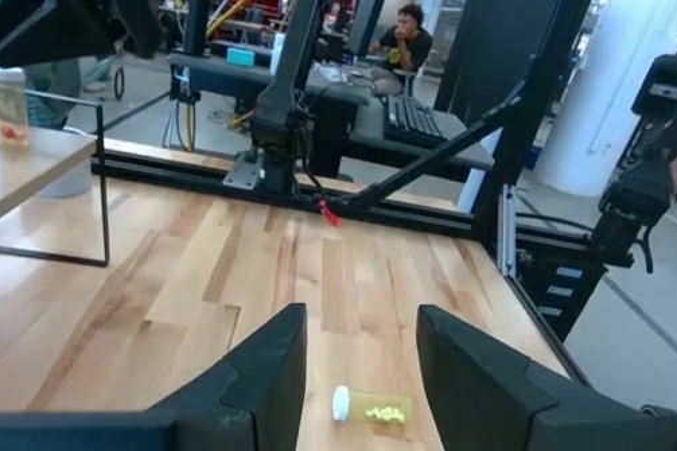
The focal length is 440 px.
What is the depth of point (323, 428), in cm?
34.8
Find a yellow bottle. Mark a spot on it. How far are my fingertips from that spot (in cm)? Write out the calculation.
Where the fingertips would meet: pixel (364, 322), depth ≈ 11.0 cm
Yellow bottle: pixel (361, 405), depth ≈ 36.2 cm
Ahead = object depth − fingertip depth = 36.2 − 11.0 = 25.2 cm
Right of the fingertips ≈ 2.1 cm
Down from the fingertips ≈ 11.3 cm
Distance = √(ahead² + right² + down²) = √(25.2² + 2.1² + 11.3²) = 27.7 cm
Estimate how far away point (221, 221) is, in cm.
62.2
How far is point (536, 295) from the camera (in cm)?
77.4
